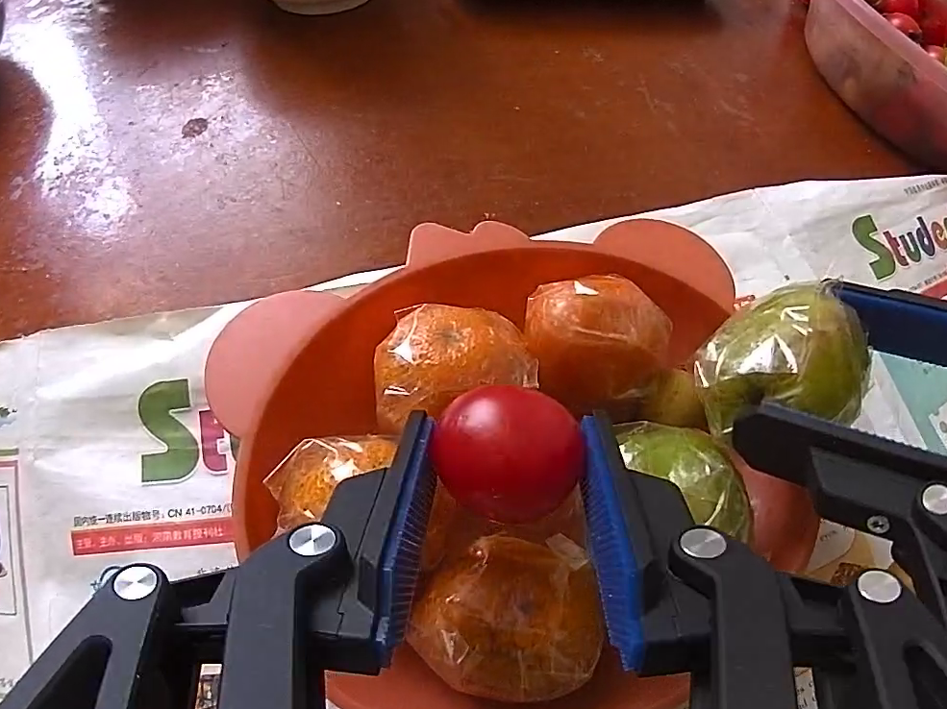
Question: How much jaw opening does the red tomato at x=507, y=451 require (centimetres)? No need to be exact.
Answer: 3 centimetres

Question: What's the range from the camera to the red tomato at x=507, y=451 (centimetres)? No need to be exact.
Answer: 11 centimetres

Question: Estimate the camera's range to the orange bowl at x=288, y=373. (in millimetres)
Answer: 145 millimetres

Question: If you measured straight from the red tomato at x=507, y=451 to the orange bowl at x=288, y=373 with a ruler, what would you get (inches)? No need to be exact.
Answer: 3 inches

